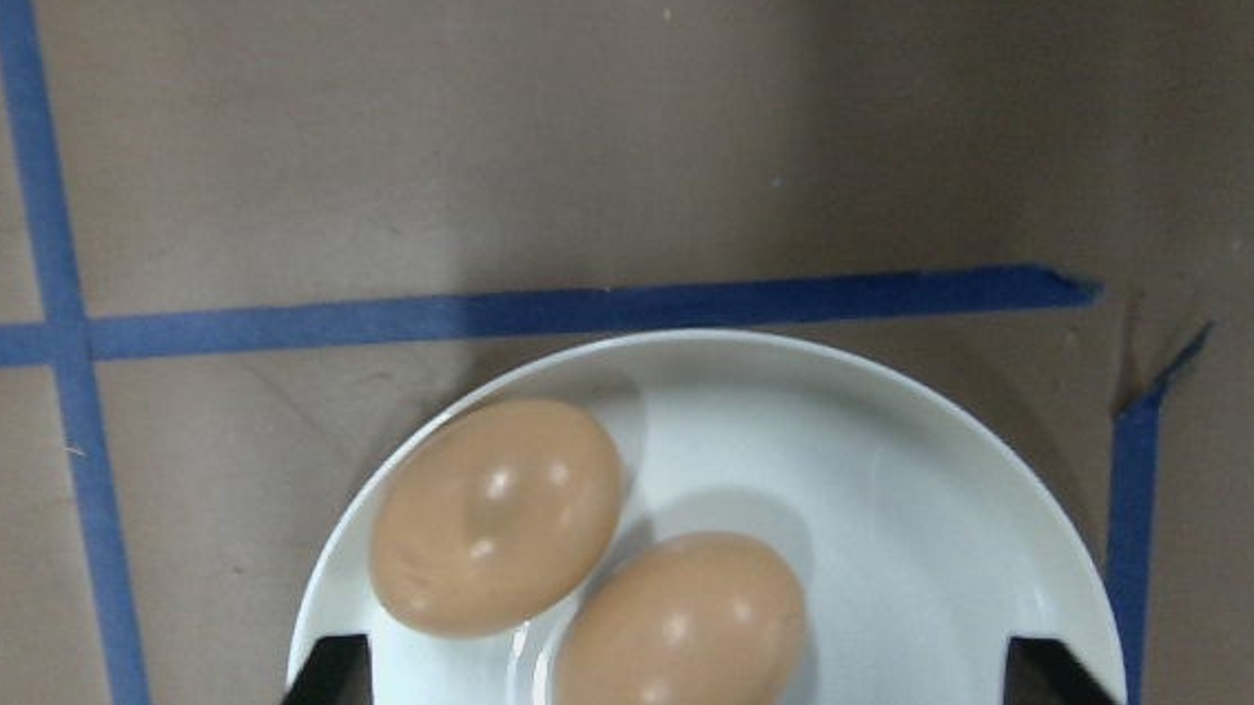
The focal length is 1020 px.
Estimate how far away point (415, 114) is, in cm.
22.1
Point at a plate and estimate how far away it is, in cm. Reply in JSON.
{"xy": [931, 550], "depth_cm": 23.0}
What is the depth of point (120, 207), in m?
0.23
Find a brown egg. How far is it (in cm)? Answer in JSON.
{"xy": [497, 517], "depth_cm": 20.3}
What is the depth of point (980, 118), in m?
0.21
